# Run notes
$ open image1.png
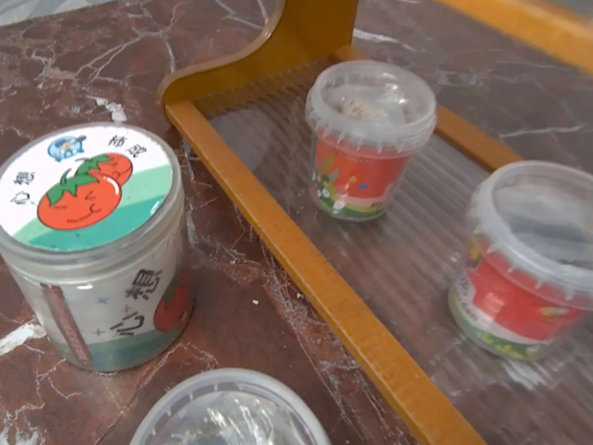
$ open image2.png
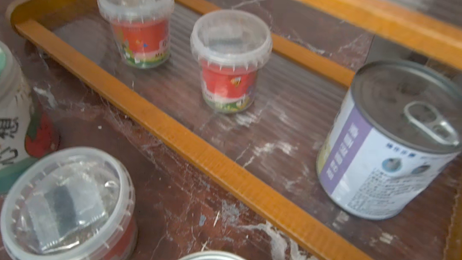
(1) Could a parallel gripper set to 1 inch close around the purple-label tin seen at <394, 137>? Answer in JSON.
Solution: {"result": false}
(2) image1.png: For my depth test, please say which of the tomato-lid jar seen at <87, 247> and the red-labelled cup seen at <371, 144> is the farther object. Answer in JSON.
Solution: {"result": "red-labelled cup"}
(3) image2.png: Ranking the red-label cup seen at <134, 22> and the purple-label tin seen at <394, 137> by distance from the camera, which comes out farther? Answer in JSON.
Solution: {"result": "red-label cup"}
